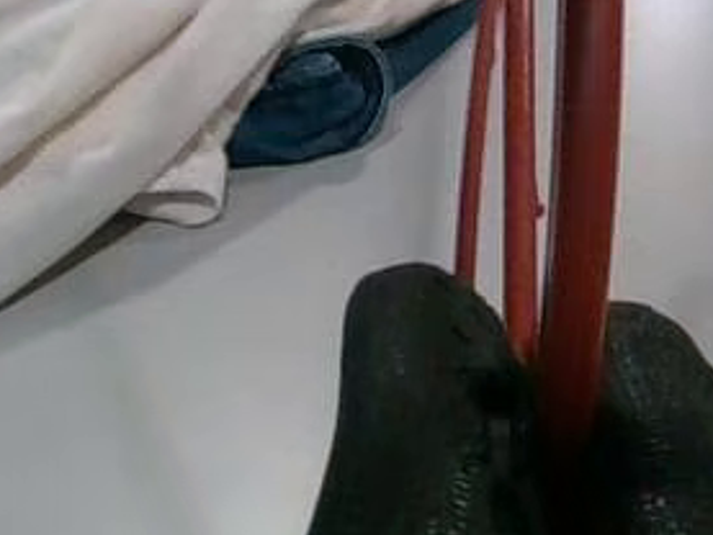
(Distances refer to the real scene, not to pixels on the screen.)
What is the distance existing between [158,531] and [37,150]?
10.5cm

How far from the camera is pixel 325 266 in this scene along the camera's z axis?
0.269m

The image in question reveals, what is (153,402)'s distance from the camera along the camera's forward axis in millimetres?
239

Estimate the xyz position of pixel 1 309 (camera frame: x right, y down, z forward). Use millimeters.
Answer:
(-89, 11, 271)

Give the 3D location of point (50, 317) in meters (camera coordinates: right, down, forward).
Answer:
(-0.076, 0.013, 0.267)

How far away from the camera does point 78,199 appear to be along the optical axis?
0.265 m

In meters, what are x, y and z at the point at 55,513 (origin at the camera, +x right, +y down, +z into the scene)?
(-0.061, 0.050, 0.218)

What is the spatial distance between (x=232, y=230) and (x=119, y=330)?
0.044m

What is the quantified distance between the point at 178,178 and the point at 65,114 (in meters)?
0.032

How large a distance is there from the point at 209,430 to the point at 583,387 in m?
0.167

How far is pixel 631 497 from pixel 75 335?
0.213 meters

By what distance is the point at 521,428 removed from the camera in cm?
7.1

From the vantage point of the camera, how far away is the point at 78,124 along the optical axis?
10.55 inches

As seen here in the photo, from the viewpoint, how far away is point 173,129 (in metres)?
0.275

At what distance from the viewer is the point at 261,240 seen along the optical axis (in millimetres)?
281

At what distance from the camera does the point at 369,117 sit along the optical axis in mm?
311

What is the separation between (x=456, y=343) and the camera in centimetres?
7.5

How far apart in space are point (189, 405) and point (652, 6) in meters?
0.223
